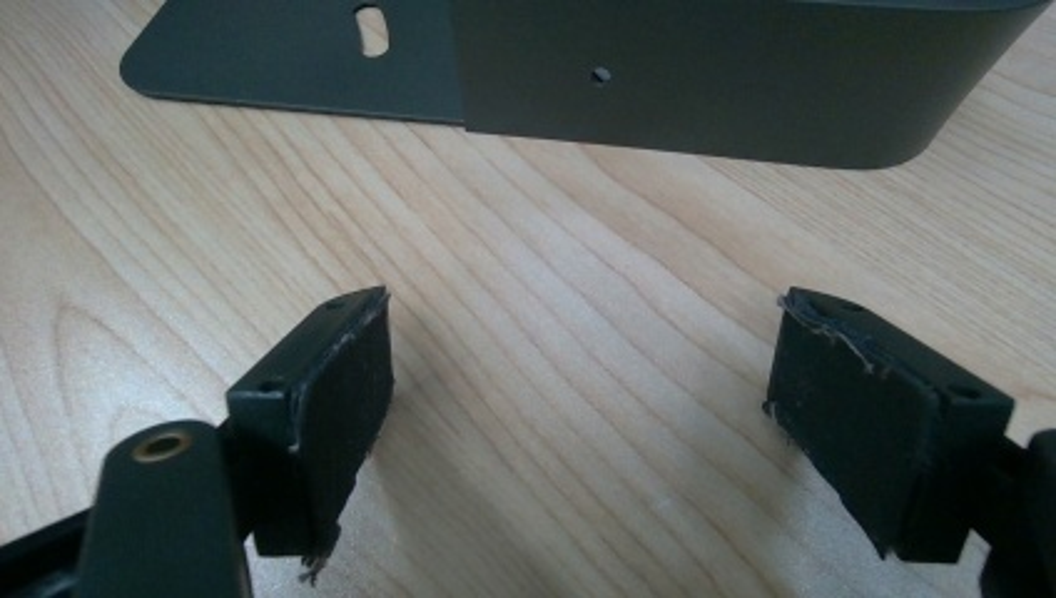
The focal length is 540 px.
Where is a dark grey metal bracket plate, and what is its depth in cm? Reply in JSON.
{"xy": [698, 75], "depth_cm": 11.5}
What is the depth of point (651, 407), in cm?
10.3
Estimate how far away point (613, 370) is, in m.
0.107
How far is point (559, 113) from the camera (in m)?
0.129
